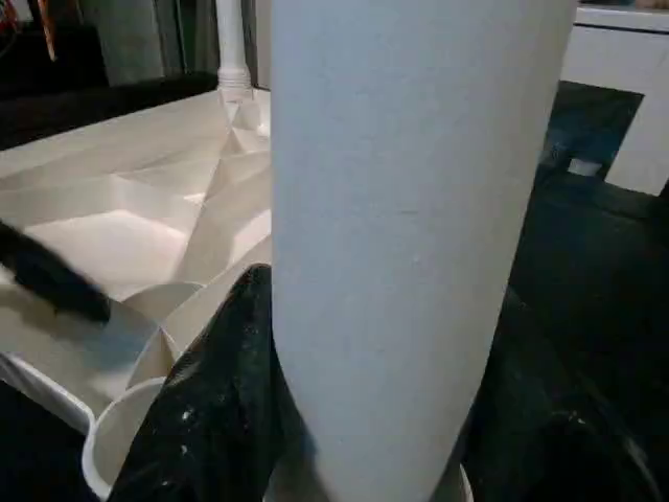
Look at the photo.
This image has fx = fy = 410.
* **the loose leg located at [419, 210] depth estimate:** 0.050m
* **depth to the point at [189, 482]:** 0.045m
* **the point at [480, 470] distance from viewpoint:** 0.069m
* **depth reading for the point at [192, 150]:** 0.489m
